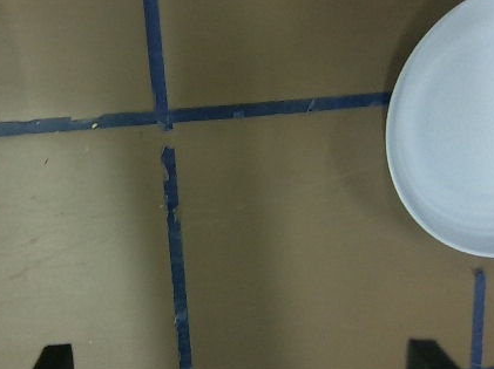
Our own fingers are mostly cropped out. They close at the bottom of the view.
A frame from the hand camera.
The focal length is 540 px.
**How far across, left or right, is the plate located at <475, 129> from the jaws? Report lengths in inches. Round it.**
8 inches to the right

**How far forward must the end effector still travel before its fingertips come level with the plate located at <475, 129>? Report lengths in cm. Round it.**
25 centimetres

